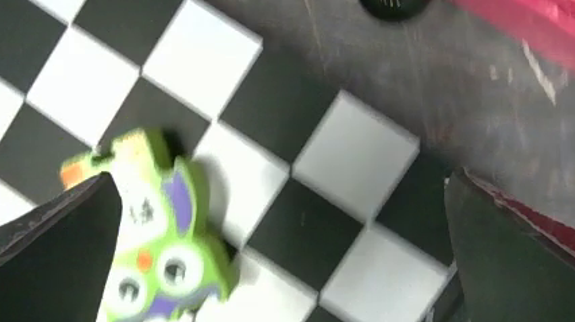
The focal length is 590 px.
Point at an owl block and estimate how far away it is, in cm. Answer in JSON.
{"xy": [173, 272], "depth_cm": 21.1}
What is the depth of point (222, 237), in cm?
22.7
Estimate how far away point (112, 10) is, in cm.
23.2
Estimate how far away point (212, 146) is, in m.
0.23
